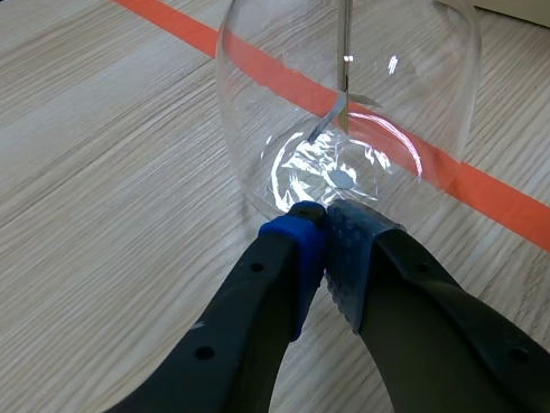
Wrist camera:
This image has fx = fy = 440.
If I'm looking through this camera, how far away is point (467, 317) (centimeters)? That's 7.3 cm.
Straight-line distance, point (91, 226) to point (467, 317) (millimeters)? Approximately 171 mm.
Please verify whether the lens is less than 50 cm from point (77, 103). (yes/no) yes
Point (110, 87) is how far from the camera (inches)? Roughly 10.1 in.
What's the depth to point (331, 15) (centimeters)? Maybe 12.0 cm.
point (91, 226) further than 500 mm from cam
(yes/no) no
